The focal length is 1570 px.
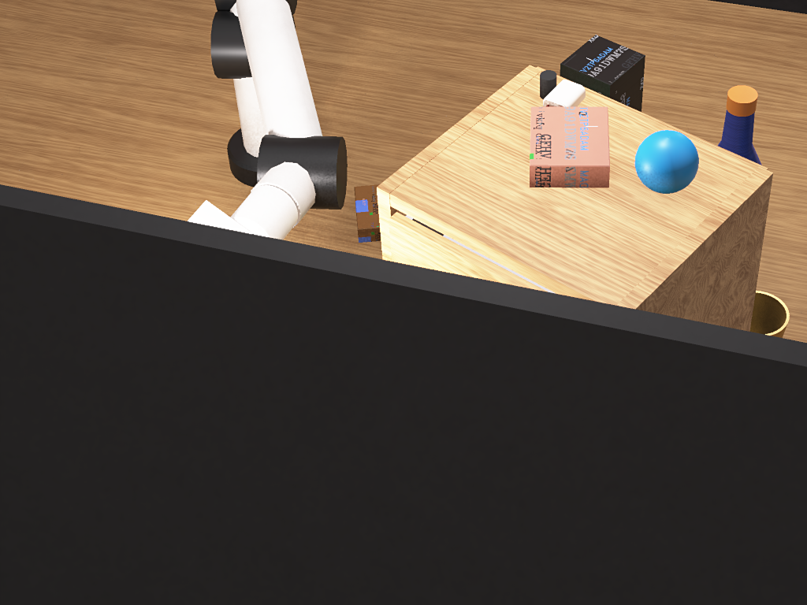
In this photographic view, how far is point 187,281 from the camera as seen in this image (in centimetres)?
109.0

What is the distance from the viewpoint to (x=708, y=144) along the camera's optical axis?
1.460 meters

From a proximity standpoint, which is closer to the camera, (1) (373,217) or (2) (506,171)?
(2) (506,171)

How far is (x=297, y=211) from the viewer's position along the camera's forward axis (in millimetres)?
1696

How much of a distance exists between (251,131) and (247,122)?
0.046ft

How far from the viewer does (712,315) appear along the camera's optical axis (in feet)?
4.808

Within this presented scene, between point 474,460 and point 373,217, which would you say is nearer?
point 474,460

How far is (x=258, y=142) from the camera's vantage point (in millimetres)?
1958

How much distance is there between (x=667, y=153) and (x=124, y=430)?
52.6 centimetres

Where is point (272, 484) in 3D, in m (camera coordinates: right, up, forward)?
(-0.103, -0.143, 1.229)

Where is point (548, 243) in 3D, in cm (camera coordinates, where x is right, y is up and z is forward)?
(12.7, 5.2, 137.6)

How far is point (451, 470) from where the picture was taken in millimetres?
1140

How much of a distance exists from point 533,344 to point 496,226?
38.9cm

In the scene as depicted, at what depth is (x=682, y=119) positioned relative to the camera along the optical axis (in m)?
2.041

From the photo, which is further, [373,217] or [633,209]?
[373,217]

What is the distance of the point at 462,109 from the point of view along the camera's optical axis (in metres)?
2.080

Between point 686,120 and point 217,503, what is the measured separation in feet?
3.304
